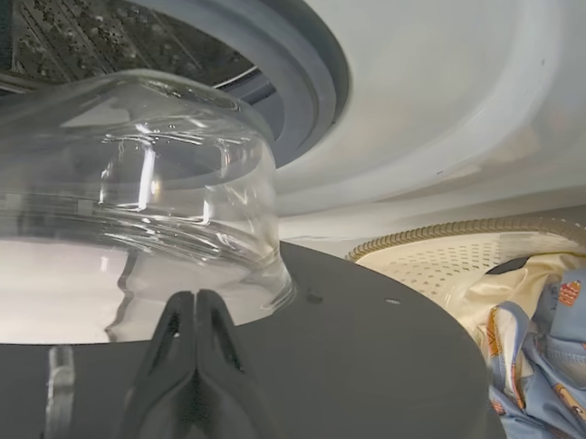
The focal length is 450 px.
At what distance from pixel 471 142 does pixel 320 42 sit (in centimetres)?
14.1

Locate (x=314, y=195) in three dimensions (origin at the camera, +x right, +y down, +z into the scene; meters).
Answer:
(0.018, -0.021, 0.427)

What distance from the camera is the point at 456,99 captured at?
0.213m

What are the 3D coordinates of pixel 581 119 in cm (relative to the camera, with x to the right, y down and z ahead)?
(12.4, -4.4, 23.1)

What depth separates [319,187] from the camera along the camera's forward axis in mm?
398

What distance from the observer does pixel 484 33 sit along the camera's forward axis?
0.519ft

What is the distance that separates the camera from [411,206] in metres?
0.462

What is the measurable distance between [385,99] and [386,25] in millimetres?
64

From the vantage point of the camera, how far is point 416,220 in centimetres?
48.2

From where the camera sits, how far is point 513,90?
20.1cm

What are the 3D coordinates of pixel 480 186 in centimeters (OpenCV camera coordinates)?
(13.3, -2.3, 37.0)

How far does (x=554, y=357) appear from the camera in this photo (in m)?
0.396

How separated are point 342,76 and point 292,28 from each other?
0.044 meters

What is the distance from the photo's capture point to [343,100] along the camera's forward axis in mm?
213

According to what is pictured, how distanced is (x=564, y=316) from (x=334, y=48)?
1.064 ft

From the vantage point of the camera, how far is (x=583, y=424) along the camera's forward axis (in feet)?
1.241

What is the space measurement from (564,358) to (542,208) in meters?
0.116
